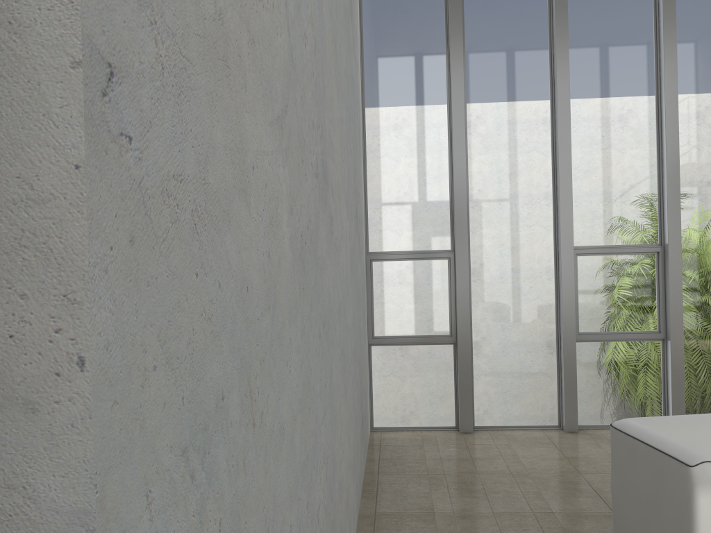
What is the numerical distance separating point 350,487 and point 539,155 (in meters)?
3.55

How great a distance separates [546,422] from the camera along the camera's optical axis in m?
5.52

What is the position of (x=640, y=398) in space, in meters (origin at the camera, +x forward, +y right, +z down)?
(5.47, 2.53, 1.18)

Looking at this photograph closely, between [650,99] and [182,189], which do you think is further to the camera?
[650,99]

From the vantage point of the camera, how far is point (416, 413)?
18.4 feet

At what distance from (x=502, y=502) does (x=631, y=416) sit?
2.22 metres

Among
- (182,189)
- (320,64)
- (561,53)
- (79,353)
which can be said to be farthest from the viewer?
(561,53)

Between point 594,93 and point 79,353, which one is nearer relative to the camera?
point 79,353

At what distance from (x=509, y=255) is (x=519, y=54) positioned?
5.92 feet

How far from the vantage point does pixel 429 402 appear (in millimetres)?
5587

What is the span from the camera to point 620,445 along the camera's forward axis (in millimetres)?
3013

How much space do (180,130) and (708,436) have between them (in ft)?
10.4

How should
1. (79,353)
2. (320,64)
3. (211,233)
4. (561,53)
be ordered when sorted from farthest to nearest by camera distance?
(561,53)
(320,64)
(211,233)
(79,353)

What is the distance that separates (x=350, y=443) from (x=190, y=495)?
102 inches

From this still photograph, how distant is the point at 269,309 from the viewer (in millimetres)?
1276

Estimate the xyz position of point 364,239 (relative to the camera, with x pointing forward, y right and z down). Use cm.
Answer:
(551, 8, -25)

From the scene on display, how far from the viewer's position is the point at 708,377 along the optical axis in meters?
5.43

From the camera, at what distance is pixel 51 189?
1.73ft

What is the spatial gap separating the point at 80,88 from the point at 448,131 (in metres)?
5.25

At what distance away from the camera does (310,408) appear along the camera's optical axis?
71.6 inches

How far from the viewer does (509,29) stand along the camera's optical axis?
5.51 meters

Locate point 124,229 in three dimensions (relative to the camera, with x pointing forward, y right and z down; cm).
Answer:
(60, -22, -4)

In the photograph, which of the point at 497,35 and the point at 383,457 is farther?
the point at 497,35
